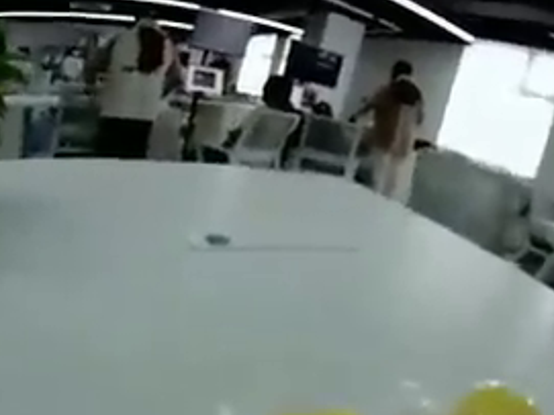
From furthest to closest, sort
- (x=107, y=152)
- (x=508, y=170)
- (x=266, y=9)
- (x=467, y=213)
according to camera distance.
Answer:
(x=266, y=9) → (x=508, y=170) → (x=107, y=152) → (x=467, y=213)

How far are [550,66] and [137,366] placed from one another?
5.26 meters

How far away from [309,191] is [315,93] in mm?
2883

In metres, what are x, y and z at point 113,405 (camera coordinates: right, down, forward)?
(-0.119, 0.134, 0.268)

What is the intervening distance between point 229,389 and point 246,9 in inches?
273.02

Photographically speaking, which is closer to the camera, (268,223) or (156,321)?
(156,321)

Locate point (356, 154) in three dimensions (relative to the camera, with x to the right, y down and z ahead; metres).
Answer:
(0.614, -0.427, 3.353)

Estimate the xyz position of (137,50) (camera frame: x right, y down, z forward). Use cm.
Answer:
(-85.8, -101.4, 249.0)

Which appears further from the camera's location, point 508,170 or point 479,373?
point 508,170

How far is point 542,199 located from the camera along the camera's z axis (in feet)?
12.69

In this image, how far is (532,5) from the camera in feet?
10.98

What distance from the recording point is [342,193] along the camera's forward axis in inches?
44.46

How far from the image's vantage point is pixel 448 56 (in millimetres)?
5275

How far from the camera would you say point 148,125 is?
8.802 ft

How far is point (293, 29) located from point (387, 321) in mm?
6663

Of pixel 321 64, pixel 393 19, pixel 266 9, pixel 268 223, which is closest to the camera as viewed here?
pixel 268 223

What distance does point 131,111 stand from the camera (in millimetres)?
2583

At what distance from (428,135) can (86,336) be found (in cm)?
570.9

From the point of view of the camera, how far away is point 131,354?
33.0cm

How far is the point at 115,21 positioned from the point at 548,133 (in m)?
6.07

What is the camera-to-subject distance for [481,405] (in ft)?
0.97

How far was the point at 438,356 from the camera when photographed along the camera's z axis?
42.8cm

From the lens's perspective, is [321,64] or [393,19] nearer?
[321,64]
